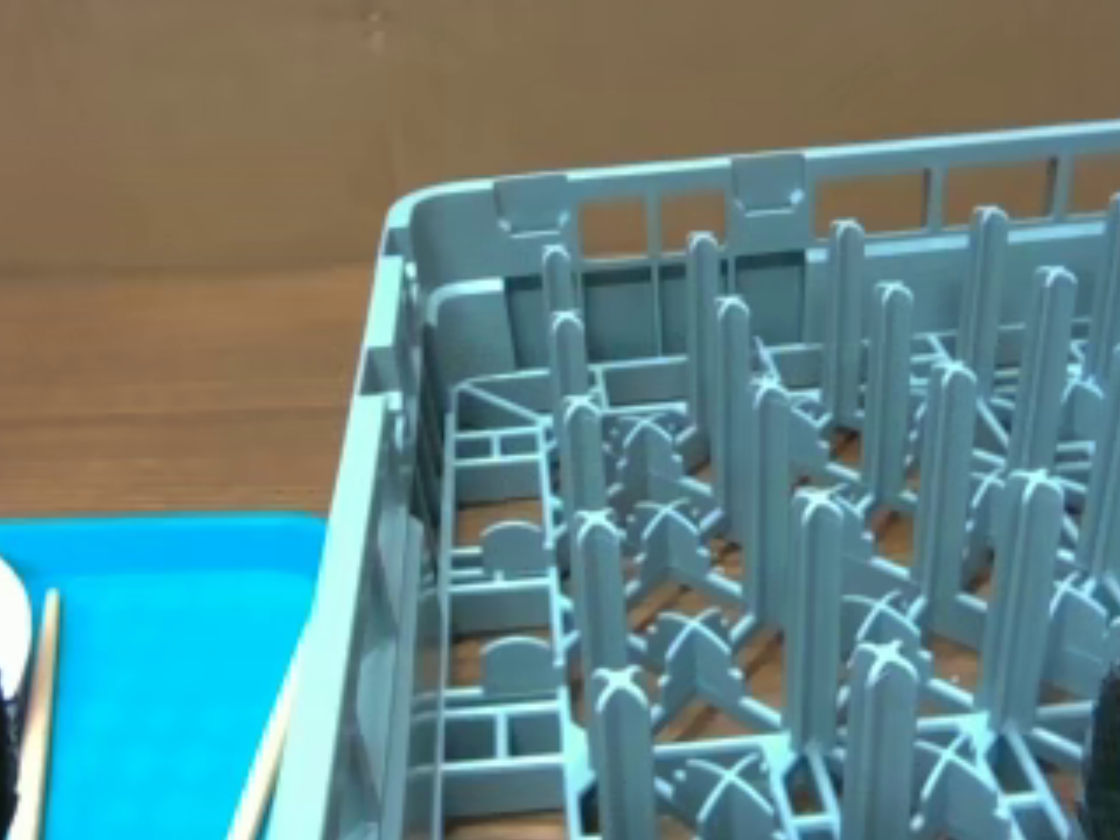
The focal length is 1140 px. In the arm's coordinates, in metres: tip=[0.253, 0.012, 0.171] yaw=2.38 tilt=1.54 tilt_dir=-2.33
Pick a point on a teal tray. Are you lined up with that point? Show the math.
Teal tray: pixel (187, 586)
Spot straight below the gripper: below the image
Error right in the image ≈ -0.142 m
Error up in the image ≈ 0.240 m
Image right, in the arm's axes = (cos(yaw), sin(yaw)) = (cos(2.38), sin(2.38)) = (-0.724, 0.690)
Image up, in the arm's axes = (-sin(yaw), cos(yaw)) = (-0.690, -0.724)
Move = error right × image right + error up × image up = -0.142 × (-0.724, 0.690) + 0.240 × (-0.690, -0.724) = (-0.063, -0.272) m
New position = tip + move = (0.253, 0.012) + (-0.063, -0.272) = (0.190, -0.260) m
Distance to move = √((-0.063)² + (-0.272)²) = 0.279 m
Lined up (within 0.02 m)? 0.279 ≥ 0.02, so no
